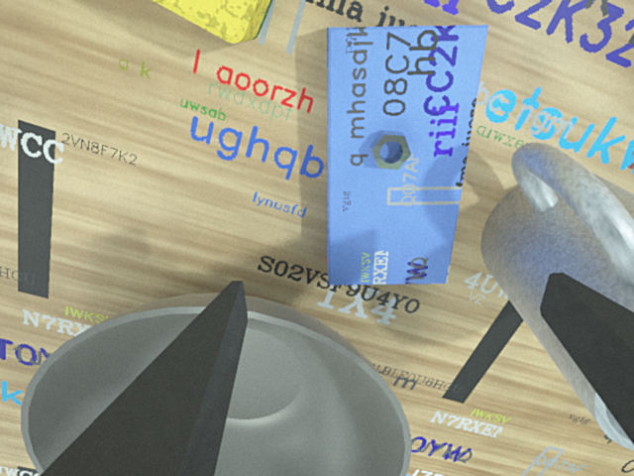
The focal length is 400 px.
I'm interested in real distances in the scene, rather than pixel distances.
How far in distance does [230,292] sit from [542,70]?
5.87 inches

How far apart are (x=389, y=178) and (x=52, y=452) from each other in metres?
0.203

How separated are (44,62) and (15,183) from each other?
58 millimetres

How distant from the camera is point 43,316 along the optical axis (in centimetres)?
21.6

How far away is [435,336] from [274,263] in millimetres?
98

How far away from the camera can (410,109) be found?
0.485 ft

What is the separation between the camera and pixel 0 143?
0.569ft

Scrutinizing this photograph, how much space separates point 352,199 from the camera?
0.539 ft

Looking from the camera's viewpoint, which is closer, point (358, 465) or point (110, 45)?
point (110, 45)

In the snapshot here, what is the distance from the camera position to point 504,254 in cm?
17.1

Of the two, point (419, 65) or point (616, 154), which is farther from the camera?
point (616, 154)

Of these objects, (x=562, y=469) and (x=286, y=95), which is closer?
(x=286, y=95)

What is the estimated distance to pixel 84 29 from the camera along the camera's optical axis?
0.503ft

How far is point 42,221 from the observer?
0.190m

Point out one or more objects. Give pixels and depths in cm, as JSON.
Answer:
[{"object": "nut", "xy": [398, 157], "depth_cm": 15.2}, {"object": "box", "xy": [436, 129], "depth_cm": 15.1}, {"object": "bowl", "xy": [272, 401], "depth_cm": 24.1}, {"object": "mug", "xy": [562, 246], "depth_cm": 14.2}]

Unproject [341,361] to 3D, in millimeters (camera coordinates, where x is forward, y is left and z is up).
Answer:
(209, -13, -64)

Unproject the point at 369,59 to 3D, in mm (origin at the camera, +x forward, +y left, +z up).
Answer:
(140, -18, 62)

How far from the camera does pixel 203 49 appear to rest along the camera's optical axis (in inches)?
6.17
